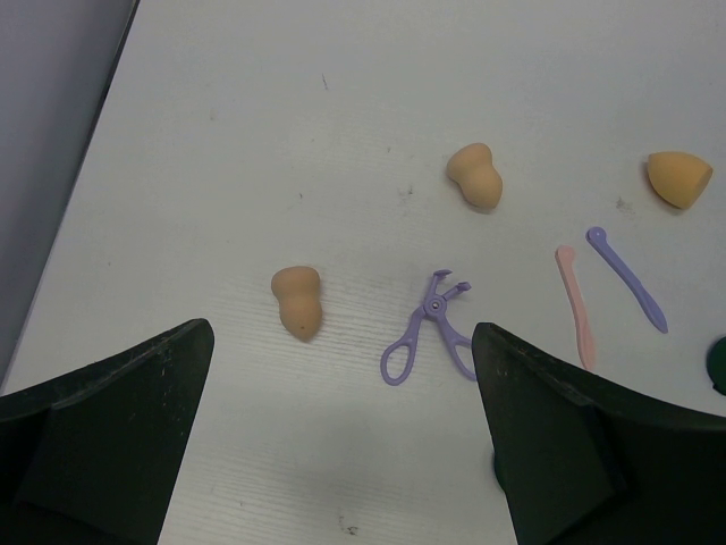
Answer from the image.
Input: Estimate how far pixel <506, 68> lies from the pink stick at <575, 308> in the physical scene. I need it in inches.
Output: 9.3 in
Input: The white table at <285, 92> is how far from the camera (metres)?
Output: 0.408 m
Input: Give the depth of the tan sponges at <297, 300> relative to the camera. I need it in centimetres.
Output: 33.5 cm
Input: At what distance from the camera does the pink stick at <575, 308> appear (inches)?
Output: 14.5 in
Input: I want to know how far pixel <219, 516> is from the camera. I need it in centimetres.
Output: 32.6 cm
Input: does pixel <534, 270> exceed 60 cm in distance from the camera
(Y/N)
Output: N
